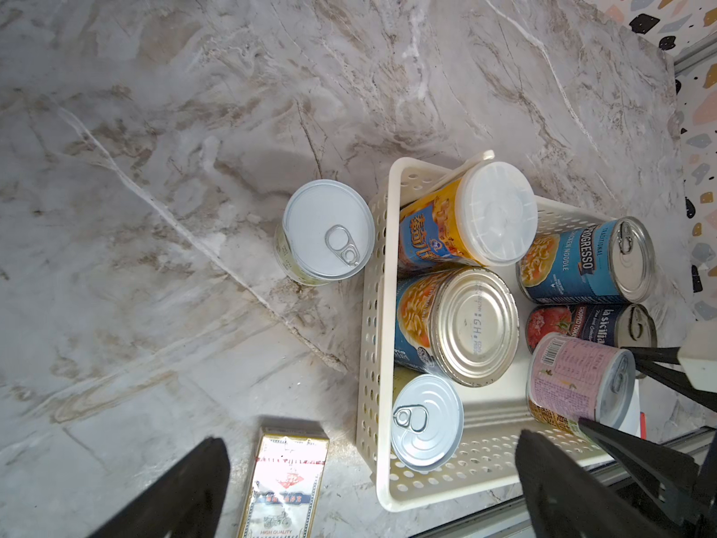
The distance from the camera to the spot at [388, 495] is 21.1cm.
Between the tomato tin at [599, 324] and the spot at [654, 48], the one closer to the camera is the tomato tin at [599, 324].
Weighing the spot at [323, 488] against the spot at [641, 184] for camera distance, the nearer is the spot at [323, 488].
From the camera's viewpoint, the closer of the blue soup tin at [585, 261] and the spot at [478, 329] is the spot at [478, 329].
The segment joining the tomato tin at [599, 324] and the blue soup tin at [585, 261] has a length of 6.5cm.
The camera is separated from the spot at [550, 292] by 35.3cm.
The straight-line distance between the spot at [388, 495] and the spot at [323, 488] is 9.1cm.
